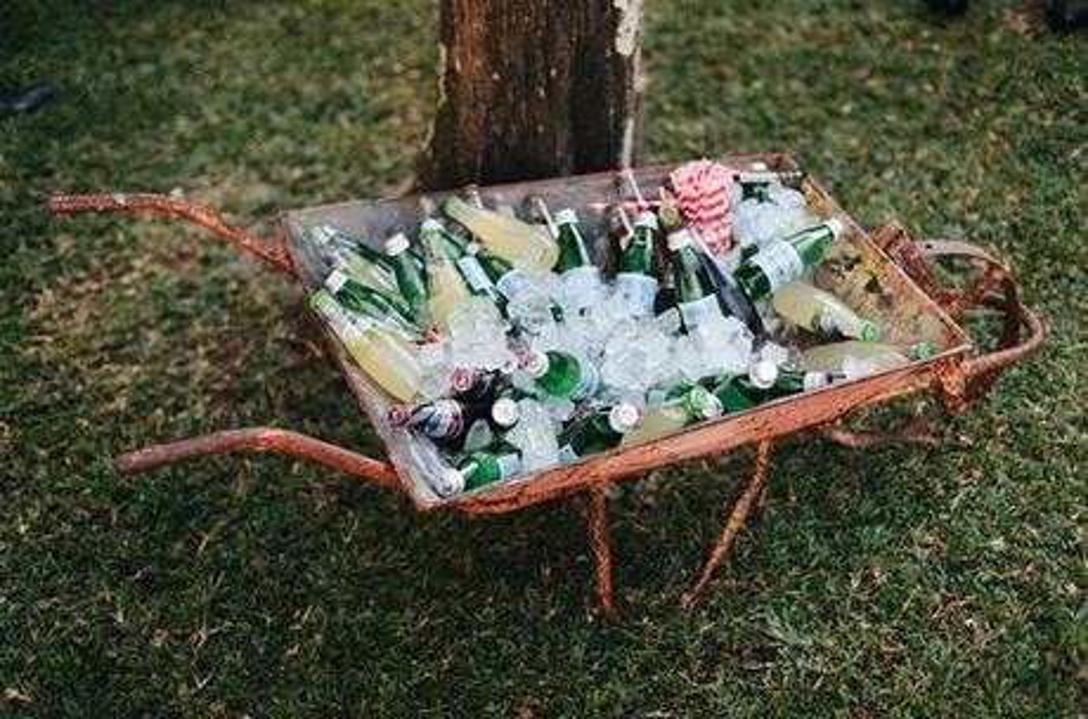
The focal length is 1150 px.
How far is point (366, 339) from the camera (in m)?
2.88
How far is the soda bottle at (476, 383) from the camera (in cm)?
277.1
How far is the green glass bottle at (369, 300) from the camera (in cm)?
299.8
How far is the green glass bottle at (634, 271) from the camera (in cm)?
314.6
